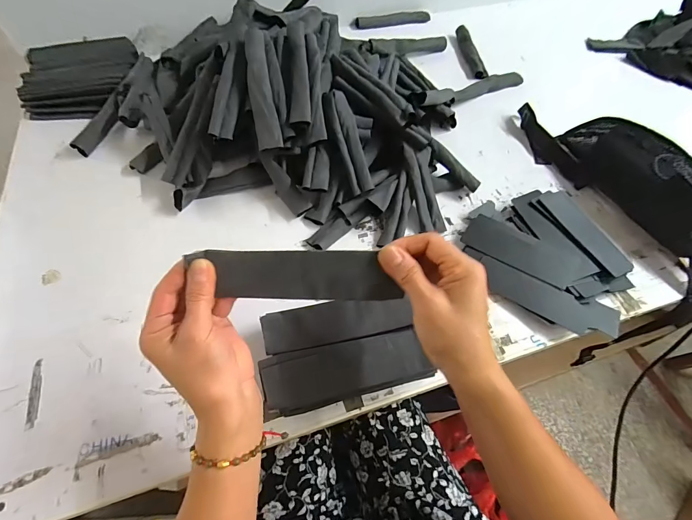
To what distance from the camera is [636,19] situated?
2.979 ft

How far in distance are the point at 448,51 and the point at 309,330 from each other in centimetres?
76.8

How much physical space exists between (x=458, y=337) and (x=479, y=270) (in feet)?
0.18

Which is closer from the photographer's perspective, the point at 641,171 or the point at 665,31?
the point at 641,171

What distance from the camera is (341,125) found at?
1.792 ft

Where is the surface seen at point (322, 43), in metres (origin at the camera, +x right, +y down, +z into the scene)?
(-0.042, -0.385, 0.643)

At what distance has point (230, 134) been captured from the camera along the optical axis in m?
0.54

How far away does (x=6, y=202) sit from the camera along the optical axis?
56.6cm

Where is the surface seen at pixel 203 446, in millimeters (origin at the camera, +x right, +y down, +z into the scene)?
(-113, 147, 286)

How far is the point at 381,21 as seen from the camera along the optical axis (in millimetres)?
908

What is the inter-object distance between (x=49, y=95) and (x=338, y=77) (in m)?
0.58

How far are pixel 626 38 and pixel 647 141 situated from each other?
19.15 inches

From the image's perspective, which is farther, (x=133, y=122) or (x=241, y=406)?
(x=133, y=122)

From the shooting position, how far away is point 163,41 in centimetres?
82.9

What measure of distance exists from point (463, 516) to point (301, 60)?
678mm

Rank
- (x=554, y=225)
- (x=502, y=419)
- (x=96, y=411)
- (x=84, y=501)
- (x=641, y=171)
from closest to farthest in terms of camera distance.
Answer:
1. (x=502, y=419)
2. (x=84, y=501)
3. (x=96, y=411)
4. (x=554, y=225)
5. (x=641, y=171)

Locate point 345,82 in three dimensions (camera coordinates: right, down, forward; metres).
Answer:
(-0.001, -0.285, 0.581)

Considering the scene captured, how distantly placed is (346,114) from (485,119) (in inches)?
13.46

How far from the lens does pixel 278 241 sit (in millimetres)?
546

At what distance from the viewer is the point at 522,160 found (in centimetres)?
65.2

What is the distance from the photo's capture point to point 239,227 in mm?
562

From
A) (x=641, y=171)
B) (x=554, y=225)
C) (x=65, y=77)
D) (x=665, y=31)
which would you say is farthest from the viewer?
(x=665, y=31)
